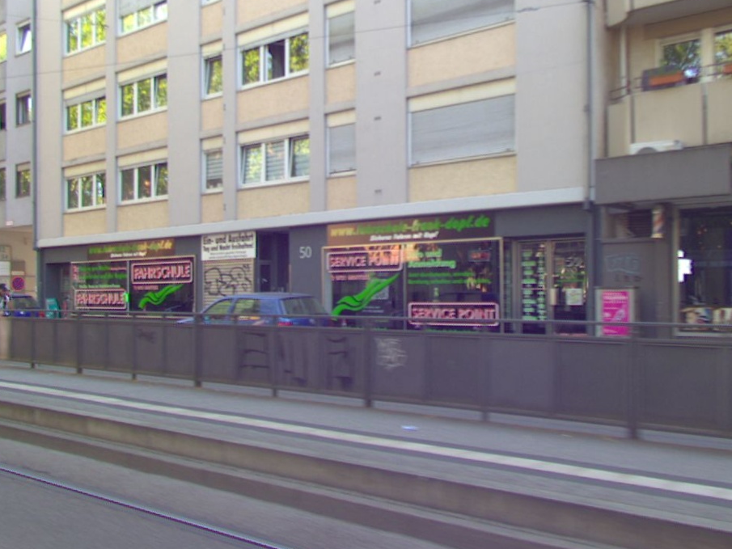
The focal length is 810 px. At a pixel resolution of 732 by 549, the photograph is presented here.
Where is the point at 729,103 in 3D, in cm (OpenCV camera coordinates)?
(640, -294, 1444)

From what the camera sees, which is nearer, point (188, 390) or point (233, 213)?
point (188, 390)

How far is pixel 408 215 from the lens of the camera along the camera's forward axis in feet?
62.9

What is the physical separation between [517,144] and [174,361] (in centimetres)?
973

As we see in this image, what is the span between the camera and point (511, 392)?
294 inches

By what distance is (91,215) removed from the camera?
28.1 metres

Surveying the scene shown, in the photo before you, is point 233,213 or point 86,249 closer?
point 233,213

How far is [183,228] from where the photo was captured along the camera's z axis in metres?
24.7

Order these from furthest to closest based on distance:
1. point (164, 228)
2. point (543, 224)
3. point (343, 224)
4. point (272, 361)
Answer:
point (164, 228) > point (343, 224) > point (543, 224) > point (272, 361)

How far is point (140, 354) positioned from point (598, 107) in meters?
10.3

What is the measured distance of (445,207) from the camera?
18.5 m

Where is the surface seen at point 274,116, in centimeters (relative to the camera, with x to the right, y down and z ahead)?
(-255, -427, 2230)

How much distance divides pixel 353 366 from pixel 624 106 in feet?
32.8

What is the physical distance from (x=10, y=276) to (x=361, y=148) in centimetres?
2050

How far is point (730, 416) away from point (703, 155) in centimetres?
807

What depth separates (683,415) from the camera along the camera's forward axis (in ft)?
21.3

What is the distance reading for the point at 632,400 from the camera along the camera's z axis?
263 inches

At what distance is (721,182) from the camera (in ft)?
43.1

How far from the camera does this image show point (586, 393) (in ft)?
22.9

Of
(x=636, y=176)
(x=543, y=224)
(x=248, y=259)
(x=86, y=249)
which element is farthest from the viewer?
(x=86, y=249)

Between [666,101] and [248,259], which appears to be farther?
[248,259]

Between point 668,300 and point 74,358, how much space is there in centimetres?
1060

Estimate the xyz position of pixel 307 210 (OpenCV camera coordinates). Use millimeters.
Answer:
(-1562, -1662, 21450)
